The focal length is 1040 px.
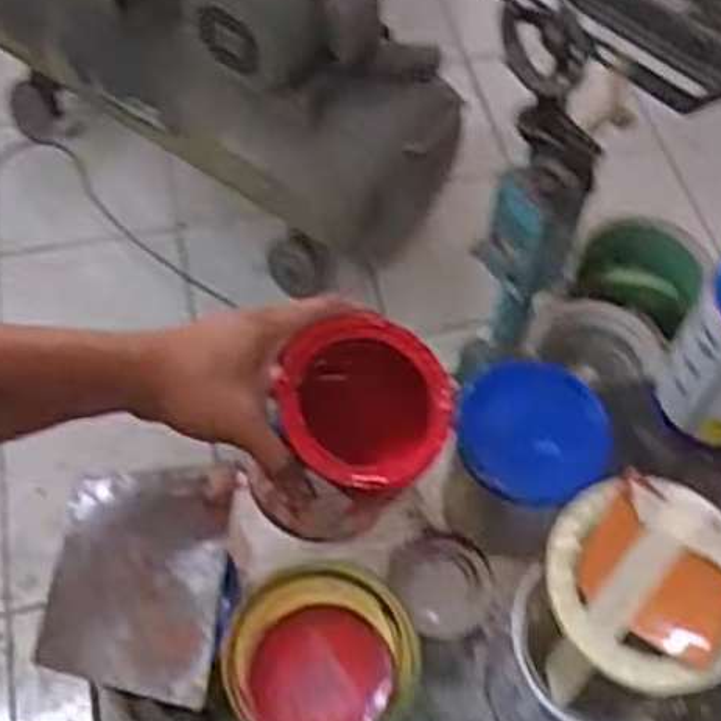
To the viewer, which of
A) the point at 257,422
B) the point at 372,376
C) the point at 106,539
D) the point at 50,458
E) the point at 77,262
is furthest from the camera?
the point at 77,262

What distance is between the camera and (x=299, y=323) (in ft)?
2.021

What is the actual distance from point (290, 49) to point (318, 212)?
0.342m

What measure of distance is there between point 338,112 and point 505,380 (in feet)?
2.766

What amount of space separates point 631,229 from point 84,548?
1175mm

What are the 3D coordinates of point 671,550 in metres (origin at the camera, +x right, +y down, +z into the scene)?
(0.147, 0.089, 0.494)

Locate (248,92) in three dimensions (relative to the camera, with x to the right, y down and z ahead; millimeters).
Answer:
(-162, -386, 1480)

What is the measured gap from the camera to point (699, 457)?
0.796 m

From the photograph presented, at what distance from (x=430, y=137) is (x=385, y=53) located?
0.220 meters

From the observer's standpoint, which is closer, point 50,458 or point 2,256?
point 50,458

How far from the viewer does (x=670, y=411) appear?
81.2 centimetres

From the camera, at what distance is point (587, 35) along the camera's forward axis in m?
0.802

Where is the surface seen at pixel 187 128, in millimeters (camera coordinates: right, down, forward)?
(-266, -358, 1589)

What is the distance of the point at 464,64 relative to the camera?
210.0cm

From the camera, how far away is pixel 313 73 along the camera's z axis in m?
1.398

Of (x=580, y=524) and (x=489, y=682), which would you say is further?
(x=489, y=682)

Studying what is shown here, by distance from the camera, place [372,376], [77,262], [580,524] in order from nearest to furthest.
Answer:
[580,524]
[372,376]
[77,262]

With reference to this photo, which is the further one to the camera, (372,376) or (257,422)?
(372,376)

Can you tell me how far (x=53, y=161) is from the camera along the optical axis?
6.484 ft

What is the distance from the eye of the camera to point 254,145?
155.6 cm

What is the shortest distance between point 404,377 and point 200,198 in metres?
1.022

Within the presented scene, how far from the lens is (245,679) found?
22.30 inches

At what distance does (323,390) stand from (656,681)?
0.421m
